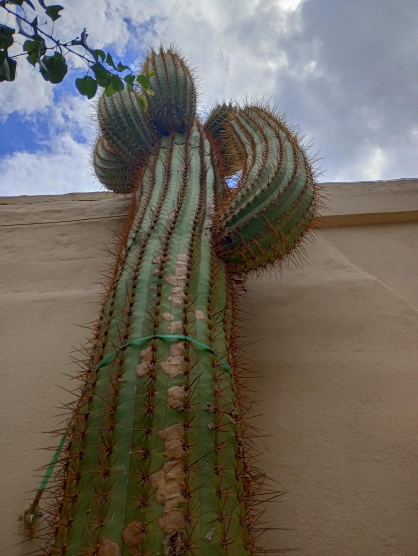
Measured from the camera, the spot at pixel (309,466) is 1.72 meters away.
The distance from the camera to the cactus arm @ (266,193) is 1.90 meters.
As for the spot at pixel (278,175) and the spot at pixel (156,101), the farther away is the spot at pixel (156,101).
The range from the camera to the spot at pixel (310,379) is 1.97 meters.
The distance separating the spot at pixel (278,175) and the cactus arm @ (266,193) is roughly 0.09 meters.
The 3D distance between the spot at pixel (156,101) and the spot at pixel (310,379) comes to 1.35 meters.
